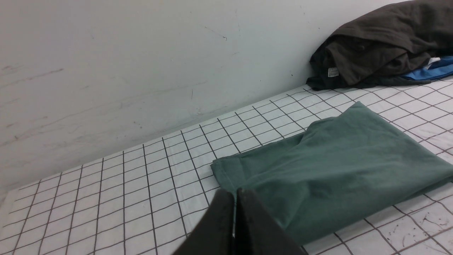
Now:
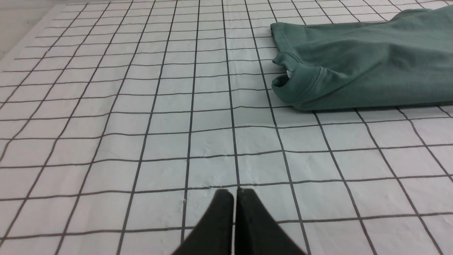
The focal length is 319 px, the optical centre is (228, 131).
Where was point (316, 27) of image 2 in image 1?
[248, 156]
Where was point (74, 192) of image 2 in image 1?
out of view
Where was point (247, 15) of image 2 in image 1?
[188, 154]
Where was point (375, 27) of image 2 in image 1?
[294, 149]
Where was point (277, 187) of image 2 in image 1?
out of view
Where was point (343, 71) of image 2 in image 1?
[278, 216]
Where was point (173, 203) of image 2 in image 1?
out of view
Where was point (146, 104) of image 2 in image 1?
out of view
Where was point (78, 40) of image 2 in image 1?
[40, 233]
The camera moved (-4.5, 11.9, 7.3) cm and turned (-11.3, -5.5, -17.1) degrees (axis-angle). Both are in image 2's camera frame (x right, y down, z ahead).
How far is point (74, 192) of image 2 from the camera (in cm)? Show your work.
In image 1: out of view, so can't triangulate
Estimated depth ≈ 28.7 cm
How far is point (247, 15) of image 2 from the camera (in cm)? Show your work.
In image 1: (188, 154)
Lens distortion: small
Corrected for the turn = (188, 154) rotated by (11.3, 5.5, 17.1) degrees = (223, 84)
Parallax in y = 84 − 15 = 69 px
Pixels from centre = 84 − 131 = -47 px
Depth = (focal length × move down − pixels from centre × move ahead) ÷ parallax = (319 × 11.9 − (-47) × 7.3) ÷ 69 = (3796.1 − (-343.1)) ÷ 69 = 4139.2 ÷ 69 = 60.0 cm
